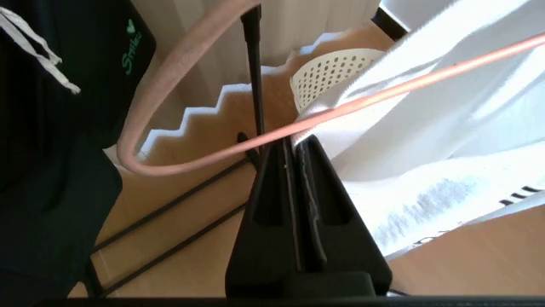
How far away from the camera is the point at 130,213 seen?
110.5 cm

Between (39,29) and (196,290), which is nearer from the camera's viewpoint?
(39,29)

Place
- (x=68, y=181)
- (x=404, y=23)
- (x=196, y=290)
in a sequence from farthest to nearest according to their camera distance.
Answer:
(x=404, y=23)
(x=196, y=290)
(x=68, y=181)

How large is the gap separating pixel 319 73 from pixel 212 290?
913 millimetres

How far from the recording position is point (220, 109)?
1.314 metres

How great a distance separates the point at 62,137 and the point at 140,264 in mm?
793

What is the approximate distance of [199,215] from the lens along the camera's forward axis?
1.102m

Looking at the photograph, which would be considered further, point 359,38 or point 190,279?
point 359,38

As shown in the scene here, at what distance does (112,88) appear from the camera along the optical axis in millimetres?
476

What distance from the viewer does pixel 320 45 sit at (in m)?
1.458

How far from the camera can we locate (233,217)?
1098 mm

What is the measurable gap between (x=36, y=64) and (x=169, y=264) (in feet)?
2.918

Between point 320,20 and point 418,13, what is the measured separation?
459 mm

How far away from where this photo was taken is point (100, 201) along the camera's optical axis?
1.568 ft

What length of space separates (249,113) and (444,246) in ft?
3.175

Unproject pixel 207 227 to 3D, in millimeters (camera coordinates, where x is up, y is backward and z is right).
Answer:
(-280, -1075, -244)

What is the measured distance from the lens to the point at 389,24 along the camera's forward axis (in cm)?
143.1

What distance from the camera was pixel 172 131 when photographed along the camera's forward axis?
4.162ft

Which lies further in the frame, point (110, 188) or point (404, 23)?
point (404, 23)

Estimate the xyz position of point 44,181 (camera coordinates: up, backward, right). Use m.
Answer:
(-0.037, -0.388, -0.319)

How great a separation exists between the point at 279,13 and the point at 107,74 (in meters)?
0.823

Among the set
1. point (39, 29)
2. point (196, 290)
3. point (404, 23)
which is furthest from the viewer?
point (404, 23)

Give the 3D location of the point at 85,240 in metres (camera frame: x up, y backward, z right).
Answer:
(-0.144, -0.461, -0.311)
